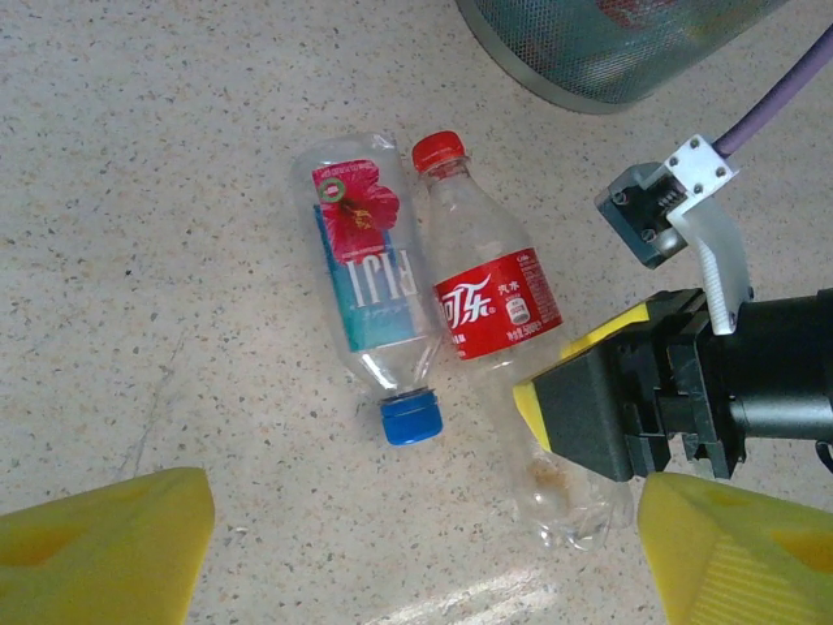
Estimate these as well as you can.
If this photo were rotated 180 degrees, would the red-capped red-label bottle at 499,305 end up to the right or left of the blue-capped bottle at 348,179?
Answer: left
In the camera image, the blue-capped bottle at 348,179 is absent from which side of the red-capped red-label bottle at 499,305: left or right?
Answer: right
